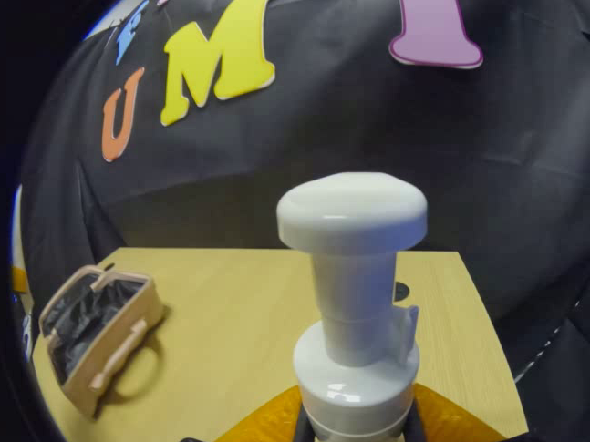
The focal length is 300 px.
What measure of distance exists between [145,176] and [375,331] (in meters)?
0.85

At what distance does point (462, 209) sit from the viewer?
0.54 meters

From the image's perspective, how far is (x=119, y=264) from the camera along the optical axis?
74.5 cm

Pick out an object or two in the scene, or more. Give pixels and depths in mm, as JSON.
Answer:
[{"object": "pump bottle", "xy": [355, 326], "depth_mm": 74}]

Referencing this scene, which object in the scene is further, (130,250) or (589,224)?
(130,250)

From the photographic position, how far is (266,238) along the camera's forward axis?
0.70 meters

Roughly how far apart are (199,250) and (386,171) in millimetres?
482

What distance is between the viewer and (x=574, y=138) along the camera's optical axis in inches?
16.10

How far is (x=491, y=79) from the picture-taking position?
431mm

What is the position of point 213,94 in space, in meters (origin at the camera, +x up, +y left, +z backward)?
(0.328, 0.190, -0.604)

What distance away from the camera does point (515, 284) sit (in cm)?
57.1

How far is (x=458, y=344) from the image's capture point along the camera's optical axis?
294mm

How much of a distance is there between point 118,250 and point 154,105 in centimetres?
53.7

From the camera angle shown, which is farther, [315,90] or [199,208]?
[199,208]

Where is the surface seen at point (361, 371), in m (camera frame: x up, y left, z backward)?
(-0.052, -0.019, -0.080)

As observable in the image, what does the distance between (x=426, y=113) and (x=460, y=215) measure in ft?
0.80

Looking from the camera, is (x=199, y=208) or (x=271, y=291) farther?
(x=199, y=208)

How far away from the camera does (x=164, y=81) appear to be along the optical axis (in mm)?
668
